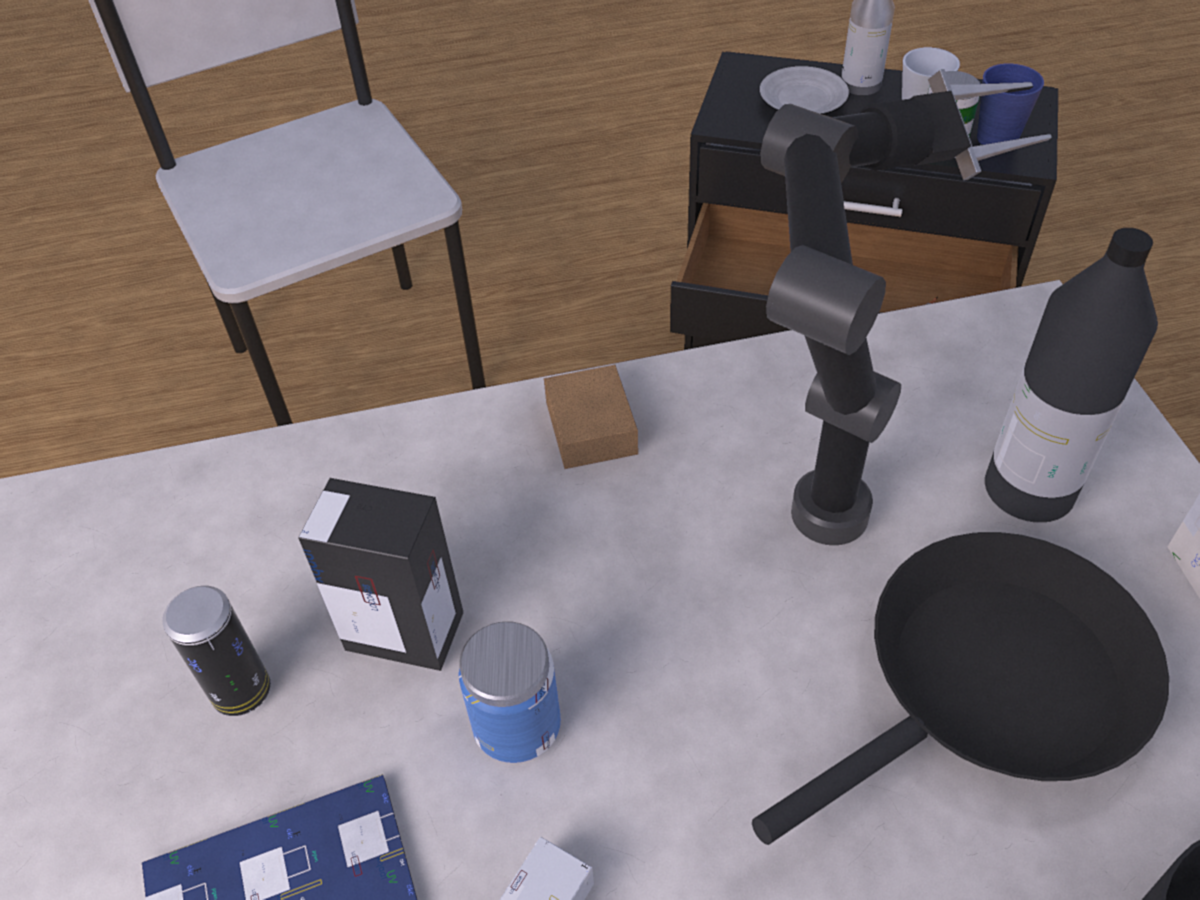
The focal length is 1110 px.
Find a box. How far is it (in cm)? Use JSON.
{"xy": [384, 572], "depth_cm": 88.2}
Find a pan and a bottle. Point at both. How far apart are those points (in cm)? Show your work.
Pan: at (1004, 668), depth ≈ 96.7 cm
Bottle: at (1074, 382), depth ≈ 93.1 cm
Gap across the image ≈ 25.2 cm
Depth gap = 96.7 − 93.1 = 3.6 cm
Total distance = √(gap across the image² + depth gap²) = √(25.2² + 3.6²) = 25.5 cm
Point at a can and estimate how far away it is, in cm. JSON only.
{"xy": [217, 650], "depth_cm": 88.9}
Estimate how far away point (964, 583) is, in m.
1.03
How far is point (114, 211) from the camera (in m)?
2.67
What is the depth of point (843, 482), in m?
1.01
